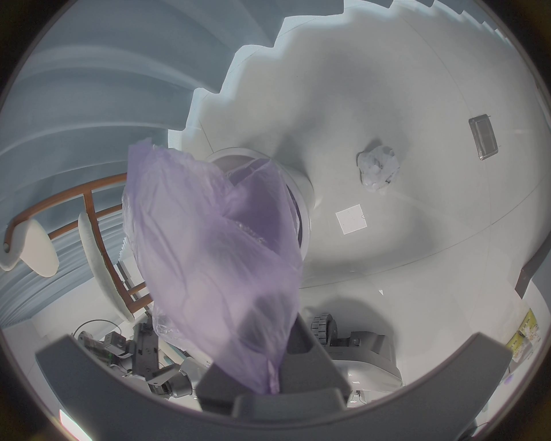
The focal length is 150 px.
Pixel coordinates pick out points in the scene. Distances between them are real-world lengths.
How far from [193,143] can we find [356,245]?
0.619 metres

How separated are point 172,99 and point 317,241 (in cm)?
62.6

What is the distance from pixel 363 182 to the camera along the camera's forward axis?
0.308 m

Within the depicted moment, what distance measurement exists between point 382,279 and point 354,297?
4.38 inches

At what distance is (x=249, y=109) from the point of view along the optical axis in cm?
34.5

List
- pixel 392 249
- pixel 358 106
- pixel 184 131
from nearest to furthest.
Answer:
1. pixel 358 106
2. pixel 392 249
3. pixel 184 131

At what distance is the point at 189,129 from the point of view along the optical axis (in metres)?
0.439

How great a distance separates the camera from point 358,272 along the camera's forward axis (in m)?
0.387

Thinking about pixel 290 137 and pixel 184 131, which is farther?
pixel 184 131

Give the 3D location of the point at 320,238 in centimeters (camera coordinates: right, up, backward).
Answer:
(12.7, -4.7, -40.1)

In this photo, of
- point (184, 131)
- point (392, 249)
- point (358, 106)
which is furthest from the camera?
point (184, 131)

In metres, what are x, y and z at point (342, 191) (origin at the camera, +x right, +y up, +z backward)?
(0.162, 0.072, -0.337)

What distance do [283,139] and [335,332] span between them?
0.651 metres

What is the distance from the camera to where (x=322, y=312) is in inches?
19.25

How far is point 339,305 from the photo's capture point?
17.73 inches

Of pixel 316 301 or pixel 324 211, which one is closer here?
pixel 324 211

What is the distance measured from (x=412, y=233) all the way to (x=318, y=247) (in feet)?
0.846

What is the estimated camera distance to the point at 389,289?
361mm

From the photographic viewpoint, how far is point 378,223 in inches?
12.72

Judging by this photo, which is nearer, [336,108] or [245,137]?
[336,108]

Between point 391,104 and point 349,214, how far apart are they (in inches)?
10.98

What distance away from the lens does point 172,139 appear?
489mm

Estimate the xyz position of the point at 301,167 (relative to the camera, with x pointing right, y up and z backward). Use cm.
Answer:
(6.6, 13.6, -35.8)
